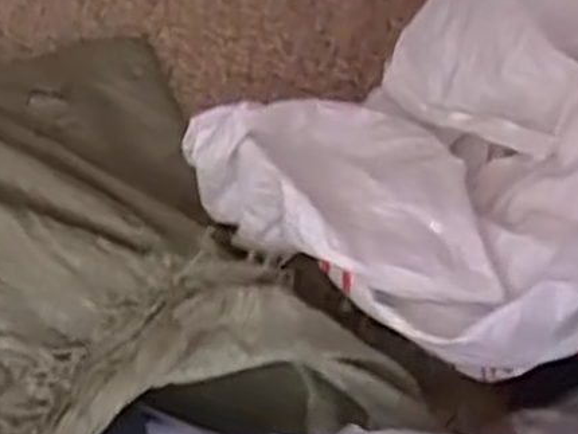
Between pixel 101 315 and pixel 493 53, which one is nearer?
pixel 101 315

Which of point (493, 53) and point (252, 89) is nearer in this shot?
point (493, 53)

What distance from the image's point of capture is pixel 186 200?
850mm

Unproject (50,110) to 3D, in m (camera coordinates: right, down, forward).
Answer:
(-0.229, -0.102, 0.935)

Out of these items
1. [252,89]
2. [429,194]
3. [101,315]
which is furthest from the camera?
[252,89]

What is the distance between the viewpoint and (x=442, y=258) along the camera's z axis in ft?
2.437

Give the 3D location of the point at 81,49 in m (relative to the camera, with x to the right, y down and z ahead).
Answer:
(-0.228, -0.185, 1.069)

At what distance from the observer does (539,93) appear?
770 mm

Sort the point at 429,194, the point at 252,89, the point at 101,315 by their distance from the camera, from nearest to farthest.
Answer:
the point at 101,315 < the point at 429,194 < the point at 252,89

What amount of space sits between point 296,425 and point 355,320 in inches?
4.20

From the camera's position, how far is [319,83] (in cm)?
106.2

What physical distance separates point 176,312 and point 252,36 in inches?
19.35

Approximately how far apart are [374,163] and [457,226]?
8.4 centimetres

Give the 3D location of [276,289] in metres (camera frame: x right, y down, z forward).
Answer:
(-0.009, 0.052, 0.706)

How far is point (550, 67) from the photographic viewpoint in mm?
761

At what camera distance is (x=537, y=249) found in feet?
2.419

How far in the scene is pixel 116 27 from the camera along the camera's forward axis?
111.7 cm

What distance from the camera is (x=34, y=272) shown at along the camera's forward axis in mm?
758

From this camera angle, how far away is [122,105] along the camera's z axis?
1.003m

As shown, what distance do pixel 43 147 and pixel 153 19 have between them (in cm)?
31.3

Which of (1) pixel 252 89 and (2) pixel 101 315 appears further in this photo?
(1) pixel 252 89

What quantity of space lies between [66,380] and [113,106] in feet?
1.369

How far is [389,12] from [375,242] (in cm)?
46.8
